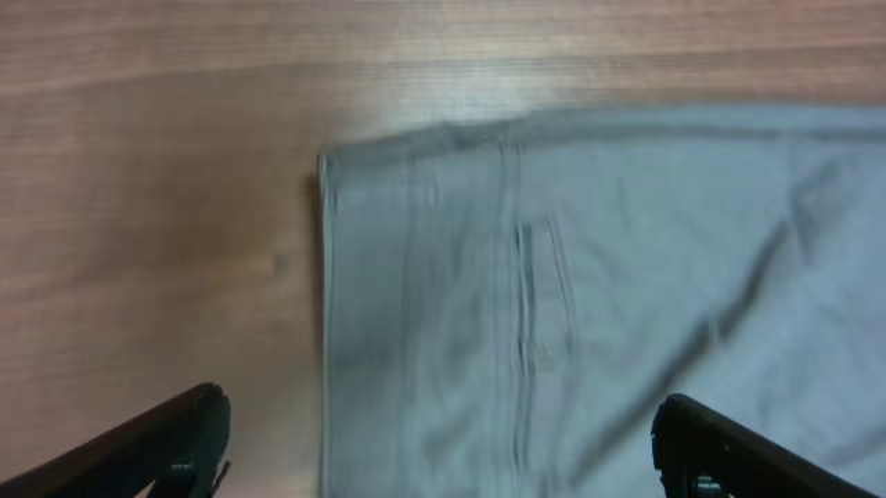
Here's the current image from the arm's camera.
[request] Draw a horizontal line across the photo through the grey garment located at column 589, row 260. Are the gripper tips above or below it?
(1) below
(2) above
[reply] (1) below
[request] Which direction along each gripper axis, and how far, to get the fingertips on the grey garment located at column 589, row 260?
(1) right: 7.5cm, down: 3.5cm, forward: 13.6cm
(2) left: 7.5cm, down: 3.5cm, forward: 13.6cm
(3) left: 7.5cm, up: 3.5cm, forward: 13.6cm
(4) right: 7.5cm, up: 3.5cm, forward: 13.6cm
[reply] (1) right: 7.5cm, down: 3.5cm, forward: 13.6cm
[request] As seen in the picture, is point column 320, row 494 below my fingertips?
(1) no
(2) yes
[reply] (2) yes
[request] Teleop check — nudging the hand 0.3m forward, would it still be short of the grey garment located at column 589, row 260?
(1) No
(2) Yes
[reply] (1) No
